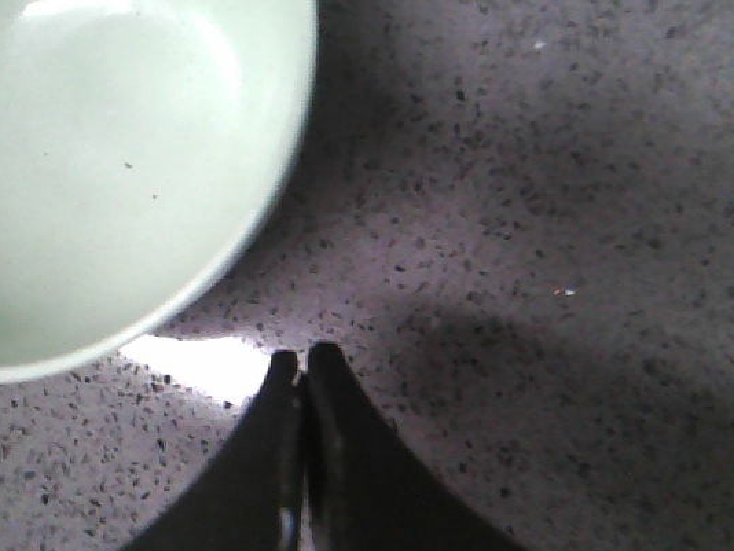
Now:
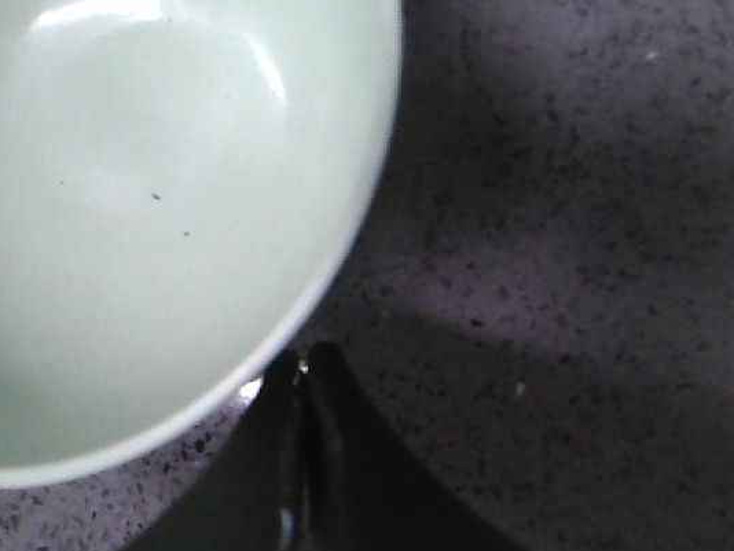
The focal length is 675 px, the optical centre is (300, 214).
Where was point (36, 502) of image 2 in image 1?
[24, 432]
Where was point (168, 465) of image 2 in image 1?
[140, 396]
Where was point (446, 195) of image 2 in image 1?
[374, 163]
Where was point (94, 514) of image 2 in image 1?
[75, 441]
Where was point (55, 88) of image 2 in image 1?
[38, 74]
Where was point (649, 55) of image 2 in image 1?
[537, 45]
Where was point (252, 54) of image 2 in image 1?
[210, 44]
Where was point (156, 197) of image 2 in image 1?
[128, 166]
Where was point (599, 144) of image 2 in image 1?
[498, 119]
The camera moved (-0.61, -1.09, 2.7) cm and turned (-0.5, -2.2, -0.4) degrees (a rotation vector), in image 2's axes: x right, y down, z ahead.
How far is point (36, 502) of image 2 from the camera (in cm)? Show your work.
Match in image 1: (24, 432)
Lens distortion: small
With the camera's turn undone = (24, 432) rotated by (0.5, 2.2, 0.4) degrees = (53, 421)
Shift in y = 421 - 502 = -81 px
Pixels from centre = 421 - 214 = 207 px
Depth = (focal length · move down - pixels from centre · move ahead) / shift = (675 · (-1.09) - 207 · 2.7) / (-81) = (-735.75 - 558.9) / (-81) = -1294.65 / (-81) = 16.0 cm
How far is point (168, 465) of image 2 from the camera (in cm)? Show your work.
Match in image 1: (140, 396)
Lens distortion: small
With the camera's turn undone = (140, 396) rotated by (0.5, 2.2, 0.4) degrees = (166, 387)
Shift in y = 387 - 465 = -78 px
Pixels from centre = 387 - 214 = 173 px
Depth = (focal length · move down - pixels from centre · move ahead) / shift = (675 · (-1.09) - 173 · 2.7) / (-78) = (-735.75 - 467.1) / (-78) = -1202.85 / (-78) = 15.4 cm
